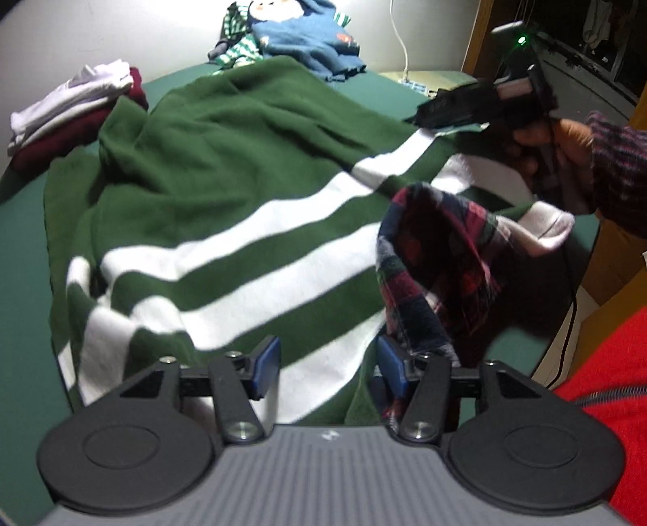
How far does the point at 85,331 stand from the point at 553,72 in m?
2.872

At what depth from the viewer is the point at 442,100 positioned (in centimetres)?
22.6

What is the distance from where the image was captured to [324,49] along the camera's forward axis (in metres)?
0.423

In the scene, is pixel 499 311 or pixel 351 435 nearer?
pixel 351 435

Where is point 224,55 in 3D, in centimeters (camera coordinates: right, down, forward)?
(-21.7, -42.9, 46.1)

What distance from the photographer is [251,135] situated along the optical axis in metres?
0.309

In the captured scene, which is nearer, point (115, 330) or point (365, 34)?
point (115, 330)

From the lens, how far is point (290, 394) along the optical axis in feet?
0.504

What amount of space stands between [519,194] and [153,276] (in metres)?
0.287

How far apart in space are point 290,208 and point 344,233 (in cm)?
5.0

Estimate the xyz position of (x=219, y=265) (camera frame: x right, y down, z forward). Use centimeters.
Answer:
(-7.8, -0.3, 19.8)

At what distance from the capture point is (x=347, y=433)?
0.201 ft

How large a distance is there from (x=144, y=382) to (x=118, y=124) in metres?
0.320

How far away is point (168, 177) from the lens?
255 millimetres

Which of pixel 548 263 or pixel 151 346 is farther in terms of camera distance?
pixel 548 263

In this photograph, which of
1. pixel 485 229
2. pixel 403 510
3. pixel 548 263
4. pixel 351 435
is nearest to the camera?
pixel 403 510

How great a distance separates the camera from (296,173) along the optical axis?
27.2 cm

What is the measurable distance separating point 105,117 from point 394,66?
96.8cm

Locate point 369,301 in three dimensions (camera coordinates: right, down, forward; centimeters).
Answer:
(2.4, 2.0, 19.4)

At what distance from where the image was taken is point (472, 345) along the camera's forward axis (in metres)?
0.188

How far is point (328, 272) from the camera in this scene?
20.3 cm

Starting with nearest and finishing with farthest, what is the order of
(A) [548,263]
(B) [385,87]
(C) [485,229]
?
(C) [485,229] < (A) [548,263] < (B) [385,87]

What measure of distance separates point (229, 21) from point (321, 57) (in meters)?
0.299
